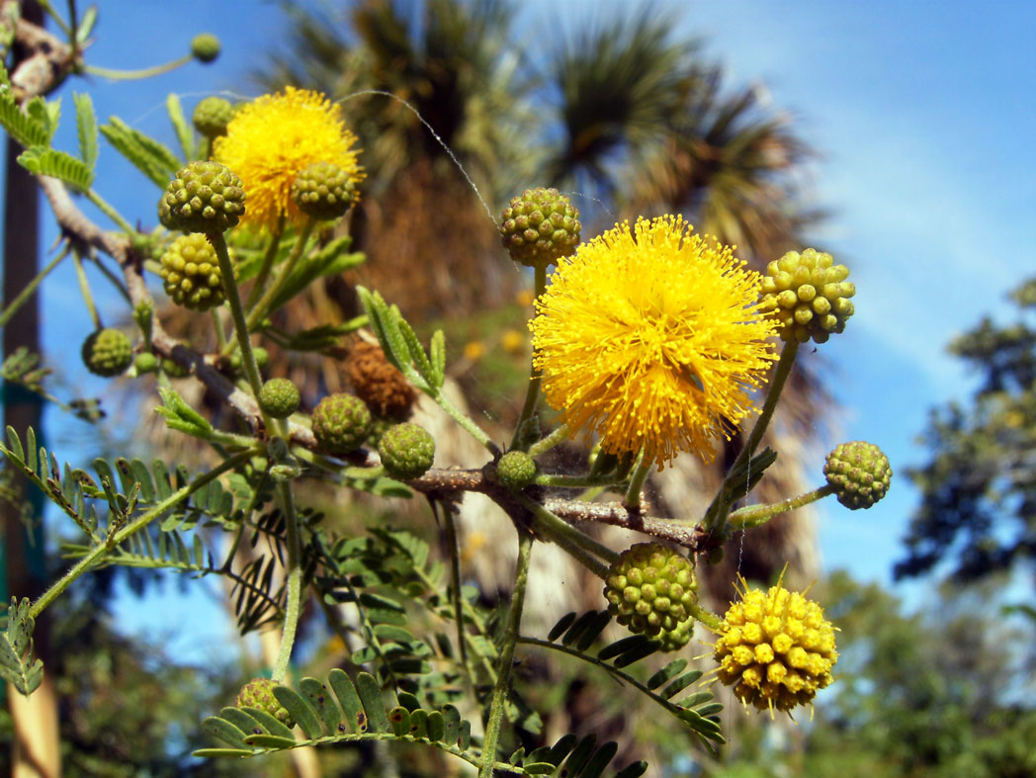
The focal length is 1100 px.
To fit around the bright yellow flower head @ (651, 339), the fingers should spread 0.5 inches.
